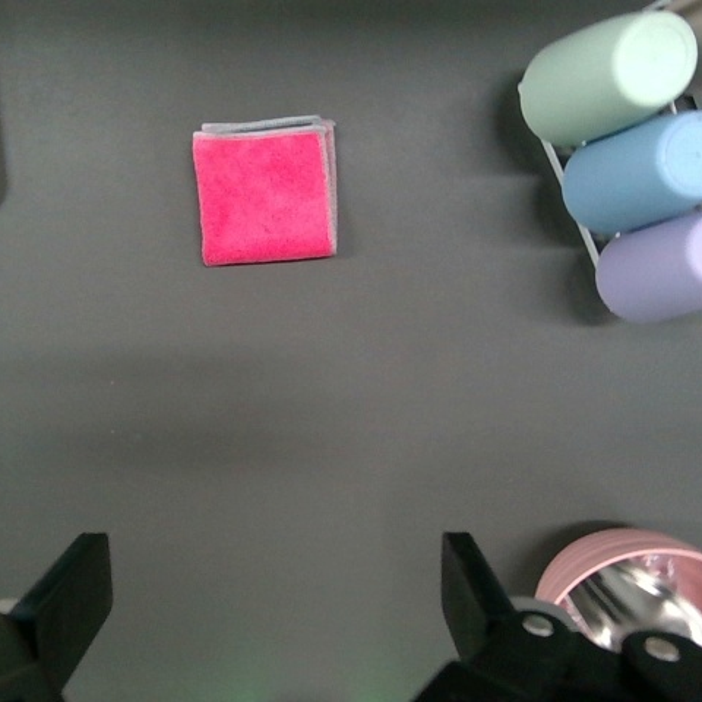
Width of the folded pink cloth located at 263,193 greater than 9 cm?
Yes.
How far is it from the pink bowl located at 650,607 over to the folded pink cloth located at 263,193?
Straight line: 52 cm.
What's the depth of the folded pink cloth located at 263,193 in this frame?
Roughly 50 cm.
